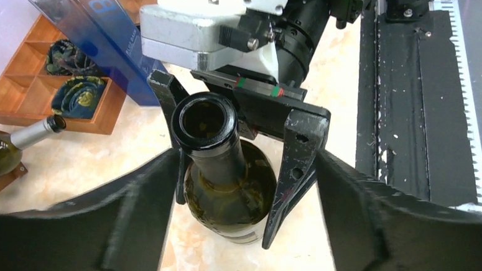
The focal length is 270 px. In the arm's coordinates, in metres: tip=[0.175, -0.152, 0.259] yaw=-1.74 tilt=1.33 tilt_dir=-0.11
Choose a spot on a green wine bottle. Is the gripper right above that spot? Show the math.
Green wine bottle: at (229, 177)
Going straight down, the gripper lands at: (288, 214)
Offset right in the picture ≈ -0.019 m
Offset up in the picture ≈ -0.002 m
Picture right, in the arm's axes = (cos(yaw), sin(yaw)) = (cos(-1.74), sin(-1.74)) = (-0.168, -0.986)
Picture up, in the arm's axes = (-sin(yaw), cos(yaw)) = (0.986, -0.168)
Move = offset right × picture right + offset up × picture up = -0.019 × (-0.168, -0.986) + (-0.002) × (0.986, -0.168) = (0.001, 0.019) m
New position = tip + move = (0.175, -0.152) + (0.001, 0.019) = (0.176, -0.133) m
Distance to move = √(0.001² + 0.019²) = 0.019 m
Lined up (within 0.02 m)? 0.019 < 0.02, so yes
